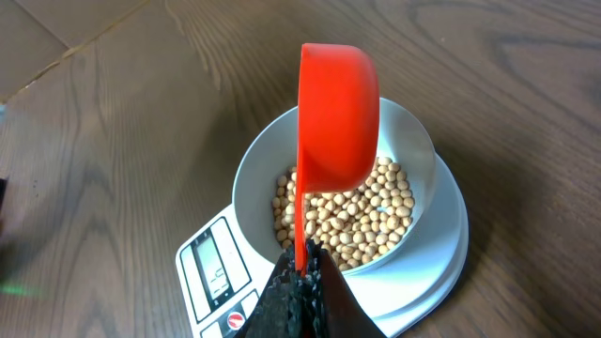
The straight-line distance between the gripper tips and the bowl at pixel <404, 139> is 0.124 m.
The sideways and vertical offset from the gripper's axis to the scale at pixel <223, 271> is 0.059 m left and 0.104 m down.
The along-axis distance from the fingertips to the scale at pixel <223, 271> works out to 0.112 m.
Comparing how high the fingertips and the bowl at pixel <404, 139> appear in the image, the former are lower.
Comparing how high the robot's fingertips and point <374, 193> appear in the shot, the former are lower.
